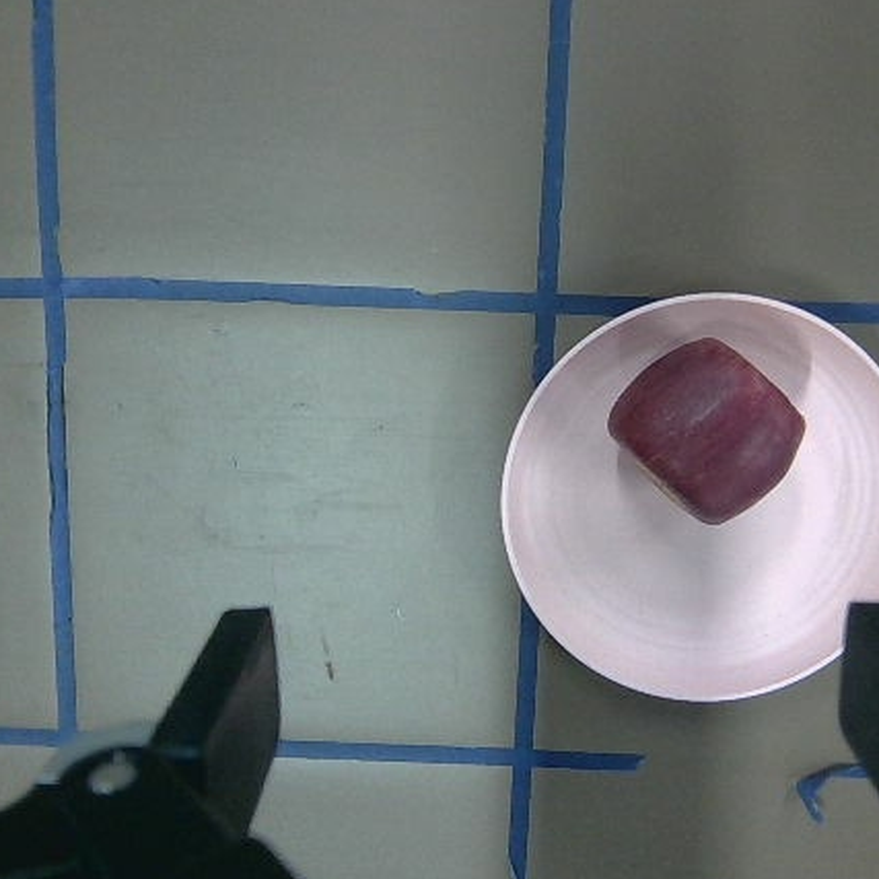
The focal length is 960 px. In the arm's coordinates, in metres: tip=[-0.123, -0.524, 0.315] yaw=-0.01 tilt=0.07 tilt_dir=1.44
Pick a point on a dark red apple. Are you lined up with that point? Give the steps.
Dark red apple: pixel (702, 418)
Going straight down, the gripper lands at: (521, 390)
Gap right in the picture ≈ 0.074 m
Gap up in the picture ≈ -0.004 m
Picture right, in the arm's axes = (cos(yaw), sin(yaw)) = (cos(-0.01), sin(-0.01)) = (1.000, -0.010)
Picture up, in the arm's axes = (-sin(yaw), cos(yaw)) = (0.010, 1.000)
Move = gap right * picture right + gap up * picture up = 0.074 * (1.000, -0.010) + (-0.004) * (0.010, 1.000) = (0.074, -0.005) m
Target = tip + move = (-0.123, -0.524) + (0.074, -0.005) = (-0.049, -0.529) m
Distance to move = sqrt(0.074^2 + (-0.005)^2) = 0.074 m
Lined up (within 0.02 m)? 0.074 >= 0.02, so no
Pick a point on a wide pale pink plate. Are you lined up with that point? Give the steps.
Wide pale pink plate: pixel (680, 608)
Going straight down, the gripper lands at: (521, 390)
Gap right in the picture ≈ 0.079 m
Gap up in the picture ≈ -0.112 m
Picture right, in the arm's axes = (cos(yaw), sin(yaw)) = (cos(-0.01), sin(-0.01)) = (1.000, -0.010)
Picture up, in the arm's axes = (-sin(yaw), cos(yaw)) = (0.010, 1.000)
Move = gap right * picture right + gap up * picture up = 0.079 * (1.000, -0.010) + (-0.112) * (0.010, 1.000) = (0.078, -0.113) m
Target = tip + move = (-0.123, -0.524) + (0.078, -0.113) = (-0.045, -0.637) m
Distance to move = sqrt(0.078^2 + (-0.113)^2) = 0.137 m
Lined up (within 0.02 m)? 0.137 >= 0.02, so no
